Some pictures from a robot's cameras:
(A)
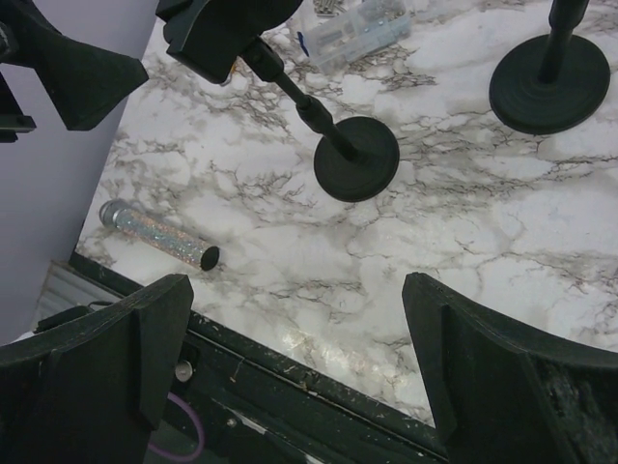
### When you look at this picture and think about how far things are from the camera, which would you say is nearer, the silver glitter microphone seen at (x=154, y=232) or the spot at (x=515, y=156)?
Between the spot at (x=515, y=156) and the silver glitter microphone seen at (x=154, y=232), the nearer to the camera turns out to be the spot at (x=515, y=156).

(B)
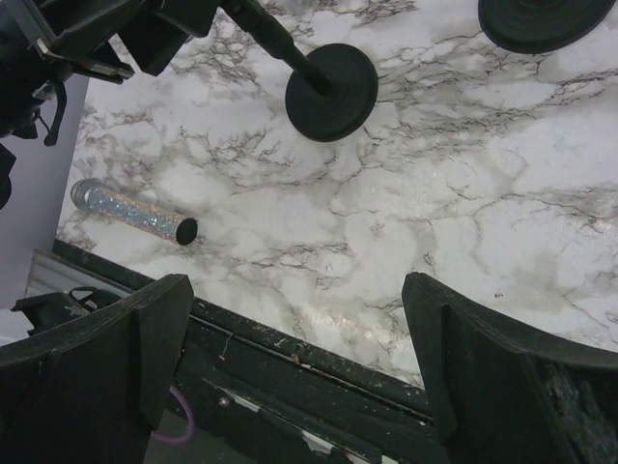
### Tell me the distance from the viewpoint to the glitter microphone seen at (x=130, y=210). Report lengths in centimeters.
The glitter microphone seen at (x=130, y=210) has a depth from the camera of 51.8 cm.

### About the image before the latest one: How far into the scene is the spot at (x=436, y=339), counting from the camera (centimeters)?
In camera coordinates, the spot at (x=436, y=339) has a depth of 11.2 cm.

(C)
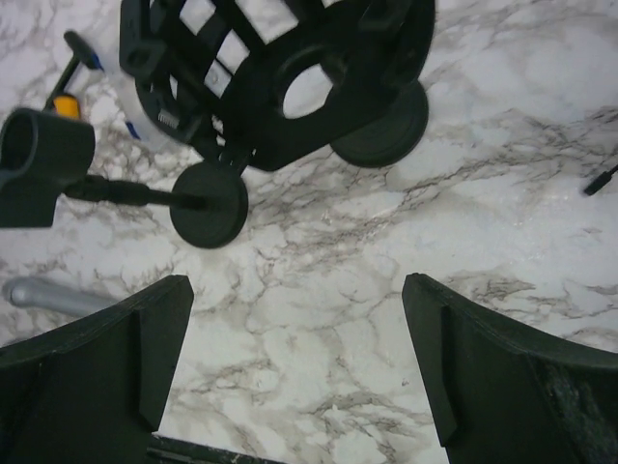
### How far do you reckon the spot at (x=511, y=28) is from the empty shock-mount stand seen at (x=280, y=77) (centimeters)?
The spot at (x=511, y=28) and the empty shock-mount stand seen at (x=280, y=77) are 30.7 cm apart.

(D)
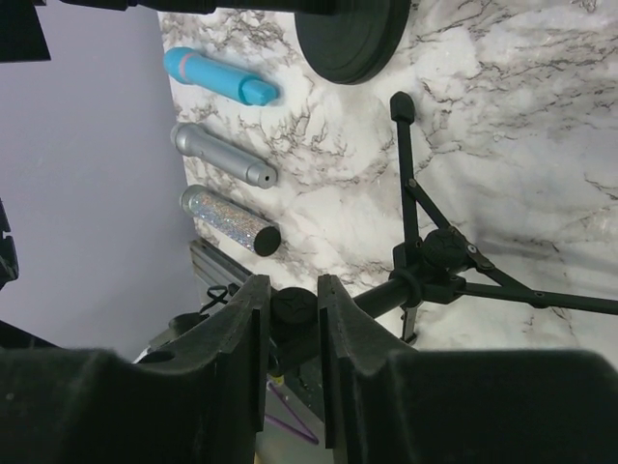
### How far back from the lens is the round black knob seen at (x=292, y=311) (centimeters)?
The distance from the camera to the round black knob seen at (x=292, y=311) is 14.5 cm.

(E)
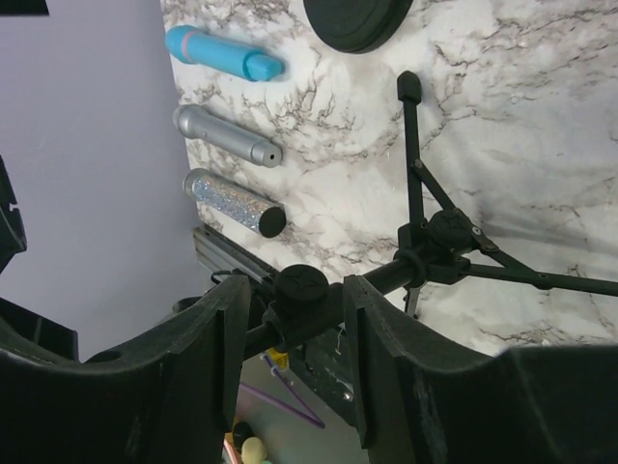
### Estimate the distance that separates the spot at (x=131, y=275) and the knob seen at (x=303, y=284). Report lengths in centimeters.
The knob seen at (x=303, y=284) lies at a distance from the spot at (x=131, y=275) of about 64.4 cm.

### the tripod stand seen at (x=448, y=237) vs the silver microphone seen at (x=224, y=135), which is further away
Ranking the tripod stand seen at (x=448, y=237) and the silver microphone seen at (x=224, y=135) by depth, the farther comes out as the silver microphone.

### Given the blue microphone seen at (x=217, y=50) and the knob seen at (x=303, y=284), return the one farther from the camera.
Comparing how far the blue microphone seen at (x=217, y=50) and the knob seen at (x=303, y=284) are from the camera, the farther is the blue microphone.

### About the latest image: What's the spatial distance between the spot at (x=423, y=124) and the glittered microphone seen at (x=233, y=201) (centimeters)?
The estimated distance from the glittered microphone seen at (x=233, y=201) to the spot at (x=423, y=124) is 27.9 cm.

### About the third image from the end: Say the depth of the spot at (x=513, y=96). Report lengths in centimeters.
The range from the camera to the spot at (x=513, y=96) is 35.0 cm.

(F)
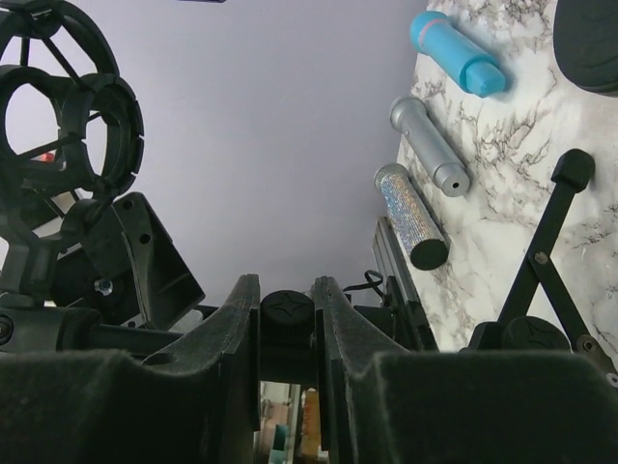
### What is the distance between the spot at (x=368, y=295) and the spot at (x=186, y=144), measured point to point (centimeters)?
The spot at (x=368, y=295) and the spot at (x=186, y=144) sit about 45.0 cm from each other.

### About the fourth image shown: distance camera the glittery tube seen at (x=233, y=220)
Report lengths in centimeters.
The distance from the camera to the glittery tube seen at (x=233, y=220) is 47.5 cm.

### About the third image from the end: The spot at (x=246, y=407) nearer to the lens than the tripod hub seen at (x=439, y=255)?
yes

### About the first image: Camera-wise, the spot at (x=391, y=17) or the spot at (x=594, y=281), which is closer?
Out of the spot at (x=391, y=17) and the spot at (x=594, y=281), closest to the camera is the spot at (x=594, y=281).

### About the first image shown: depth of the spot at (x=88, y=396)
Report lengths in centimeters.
The spot at (x=88, y=396) is at a depth of 8.1 cm.

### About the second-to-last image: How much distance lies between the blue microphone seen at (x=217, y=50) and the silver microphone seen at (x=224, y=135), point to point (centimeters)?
A straight line from the blue microphone seen at (x=217, y=50) to the silver microphone seen at (x=224, y=135) would be 9.3 cm long.

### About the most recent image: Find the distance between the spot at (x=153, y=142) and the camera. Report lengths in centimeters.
Along the camera's viewing axis, the spot at (x=153, y=142) is 70.2 cm out.

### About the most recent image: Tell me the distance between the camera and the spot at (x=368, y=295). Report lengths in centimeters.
The spot at (x=368, y=295) appears at a camera distance of 74.8 cm.

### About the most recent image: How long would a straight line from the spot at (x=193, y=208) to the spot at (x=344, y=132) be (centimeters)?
Taking depth into account, the spot at (x=193, y=208) and the spot at (x=344, y=132) are 33.0 cm apart.

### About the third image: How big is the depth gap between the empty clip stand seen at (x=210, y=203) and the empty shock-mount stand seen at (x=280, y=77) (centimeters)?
Taking the empty shock-mount stand seen at (x=280, y=77) as the reference, the empty clip stand seen at (x=210, y=203) is farther away by 29.9 cm.

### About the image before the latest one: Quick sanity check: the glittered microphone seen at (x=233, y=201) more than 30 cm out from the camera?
yes

